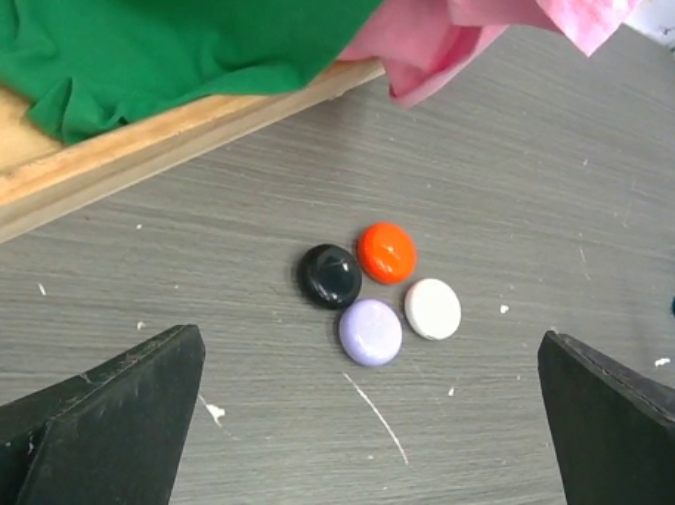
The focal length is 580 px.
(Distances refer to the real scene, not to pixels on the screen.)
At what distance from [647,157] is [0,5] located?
74.3 centimetres

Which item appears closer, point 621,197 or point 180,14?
point 180,14

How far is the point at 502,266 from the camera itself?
1.757ft

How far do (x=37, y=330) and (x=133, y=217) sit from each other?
90mm

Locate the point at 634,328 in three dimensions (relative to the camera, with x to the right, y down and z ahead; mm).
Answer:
(322, 82, 603)

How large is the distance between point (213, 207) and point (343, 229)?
0.340 feet

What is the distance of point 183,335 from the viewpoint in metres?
0.139

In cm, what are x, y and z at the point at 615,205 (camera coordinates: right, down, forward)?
(33.3, -5.6, 67.5)

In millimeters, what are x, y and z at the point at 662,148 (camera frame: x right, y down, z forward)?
(464, -149, 799)

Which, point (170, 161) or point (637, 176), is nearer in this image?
point (170, 161)

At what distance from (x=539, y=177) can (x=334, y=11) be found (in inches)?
14.37

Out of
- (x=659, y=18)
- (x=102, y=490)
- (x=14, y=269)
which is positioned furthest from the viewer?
(x=659, y=18)

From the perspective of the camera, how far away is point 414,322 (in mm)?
444

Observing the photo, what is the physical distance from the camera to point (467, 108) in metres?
0.601

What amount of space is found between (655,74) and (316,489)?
847mm

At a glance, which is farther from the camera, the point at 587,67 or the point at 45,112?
the point at 587,67

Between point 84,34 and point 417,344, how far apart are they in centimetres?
31.9

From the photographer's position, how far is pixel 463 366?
46.5 cm

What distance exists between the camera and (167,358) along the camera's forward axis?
0.416 ft

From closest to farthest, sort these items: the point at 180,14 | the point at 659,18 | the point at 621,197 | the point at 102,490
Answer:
the point at 102,490 < the point at 180,14 < the point at 621,197 < the point at 659,18

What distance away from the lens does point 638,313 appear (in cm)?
61.7

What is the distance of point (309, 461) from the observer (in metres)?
0.372

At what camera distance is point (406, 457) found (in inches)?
16.04
